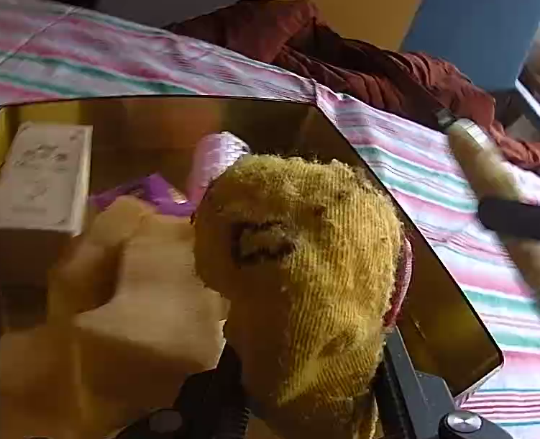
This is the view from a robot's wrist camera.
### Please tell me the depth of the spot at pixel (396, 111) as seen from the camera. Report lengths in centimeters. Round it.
67 centimeters

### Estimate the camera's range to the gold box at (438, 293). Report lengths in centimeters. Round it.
29 centimeters

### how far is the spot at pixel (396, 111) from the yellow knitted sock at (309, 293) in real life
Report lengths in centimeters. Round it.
65 centimeters

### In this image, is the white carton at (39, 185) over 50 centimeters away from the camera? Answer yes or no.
no

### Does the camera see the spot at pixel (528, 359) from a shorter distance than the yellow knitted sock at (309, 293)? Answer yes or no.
no

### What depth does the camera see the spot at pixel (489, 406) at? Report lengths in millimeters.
275 millimeters

